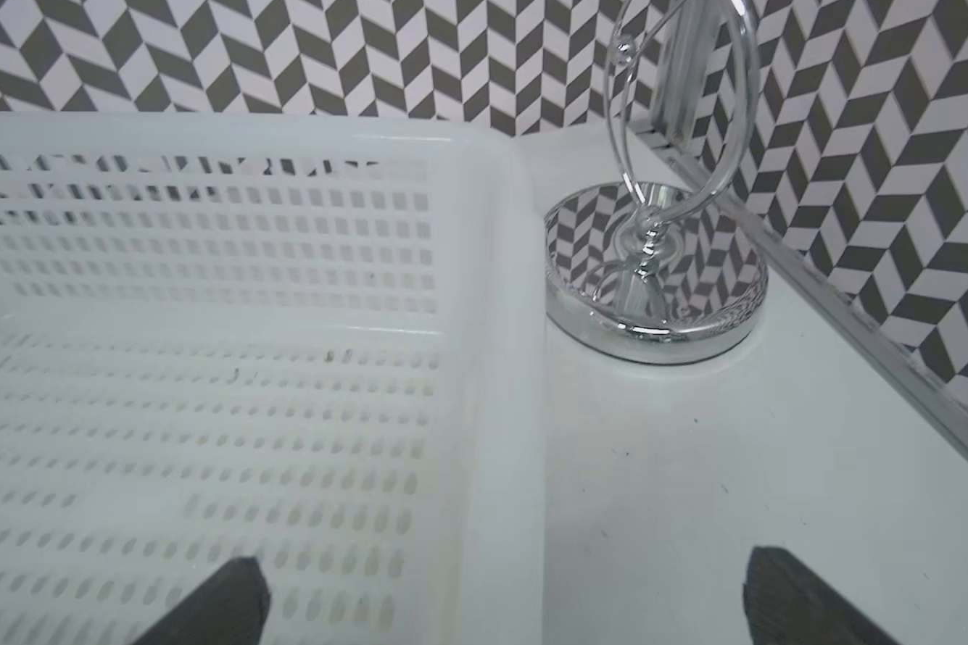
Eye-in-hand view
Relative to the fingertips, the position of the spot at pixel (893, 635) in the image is lower.
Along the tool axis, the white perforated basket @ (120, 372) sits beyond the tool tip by 159 mm.
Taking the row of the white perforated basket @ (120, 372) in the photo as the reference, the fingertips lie below it.
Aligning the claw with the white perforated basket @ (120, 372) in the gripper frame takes 195 mm left and 70 mm down.
